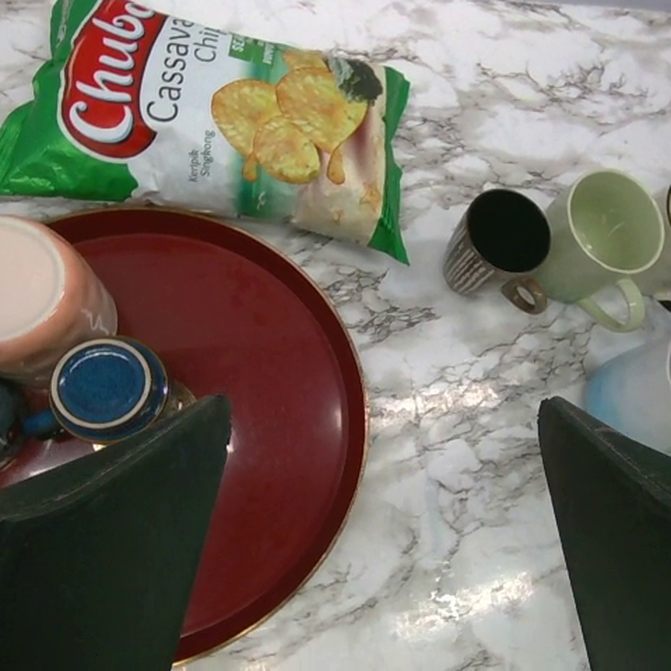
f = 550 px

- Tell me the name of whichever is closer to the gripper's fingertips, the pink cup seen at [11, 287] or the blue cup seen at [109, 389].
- the blue cup
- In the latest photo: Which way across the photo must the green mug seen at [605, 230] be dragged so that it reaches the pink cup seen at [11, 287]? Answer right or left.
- left
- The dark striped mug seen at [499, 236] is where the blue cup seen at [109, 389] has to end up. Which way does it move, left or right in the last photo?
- right
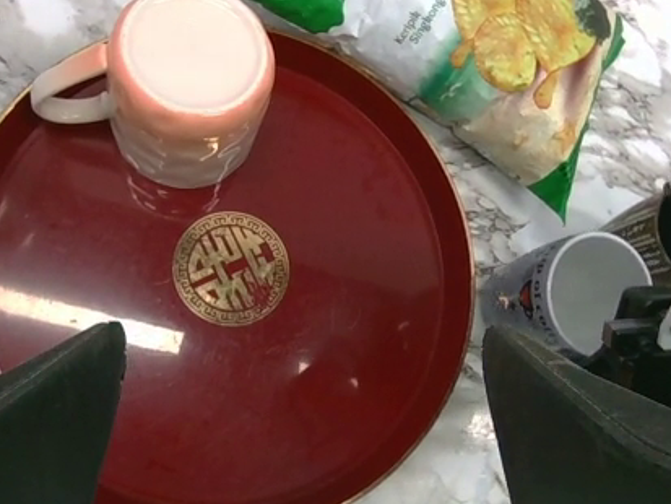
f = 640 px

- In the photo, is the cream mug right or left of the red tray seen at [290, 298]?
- left
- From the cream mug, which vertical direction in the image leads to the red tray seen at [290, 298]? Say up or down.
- down
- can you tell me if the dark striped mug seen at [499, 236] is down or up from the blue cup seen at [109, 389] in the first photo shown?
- up
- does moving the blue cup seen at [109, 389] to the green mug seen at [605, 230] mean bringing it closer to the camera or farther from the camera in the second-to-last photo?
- farther
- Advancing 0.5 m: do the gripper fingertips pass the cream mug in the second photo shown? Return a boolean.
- true
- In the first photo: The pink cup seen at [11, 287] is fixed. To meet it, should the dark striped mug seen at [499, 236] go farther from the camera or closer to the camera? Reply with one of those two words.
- closer
